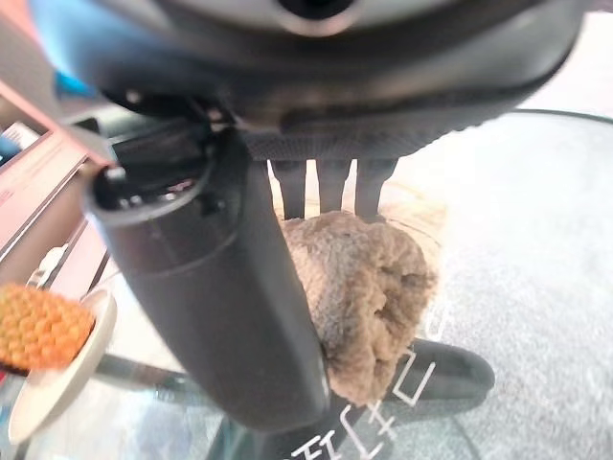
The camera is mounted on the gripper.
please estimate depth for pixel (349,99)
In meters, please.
0.047 m
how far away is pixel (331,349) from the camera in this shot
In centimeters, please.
8.8 cm
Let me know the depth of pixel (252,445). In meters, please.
0.173 m
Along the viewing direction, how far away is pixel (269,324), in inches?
2.6 in
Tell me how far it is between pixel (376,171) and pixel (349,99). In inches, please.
2.1 in
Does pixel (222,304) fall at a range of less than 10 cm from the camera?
yep
